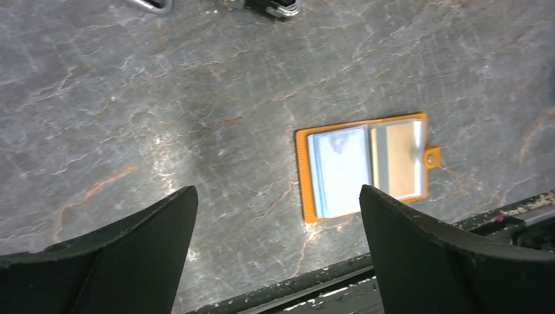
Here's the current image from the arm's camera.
1. Compute the distance along the gripper's forward axis from the finger tips to the card holder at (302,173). [cm] No need to be exact. Number only.
10
